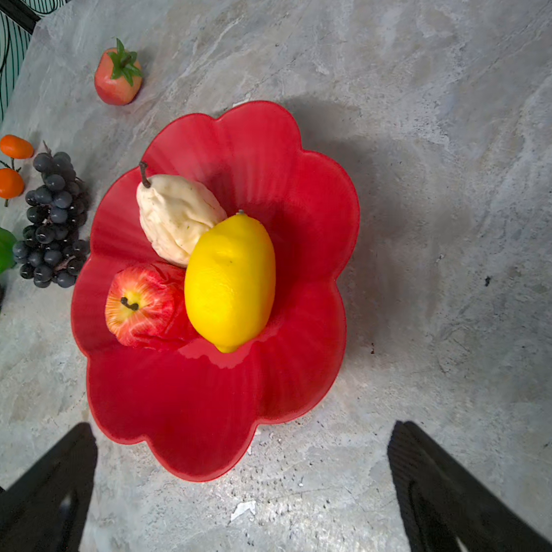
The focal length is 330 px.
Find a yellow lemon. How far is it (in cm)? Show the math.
Pixel: (229, 275)
Endpoints: (185, 279), (274, 285)
Apparent size = √((274 − 185)² + (285 − 279)²) = 89 px
Real size ≈ 6.1 cm
Distance from the camera = focal length × real size / apparent size = 330 × 6.1 / 89 = 22.6 cm
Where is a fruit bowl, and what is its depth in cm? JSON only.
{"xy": [190, 399], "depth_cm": 25.3}
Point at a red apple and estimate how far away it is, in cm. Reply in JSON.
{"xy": [146, 317], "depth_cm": 24.0}
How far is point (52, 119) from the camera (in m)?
0.540
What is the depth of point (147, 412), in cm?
24.8
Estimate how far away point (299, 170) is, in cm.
24.0
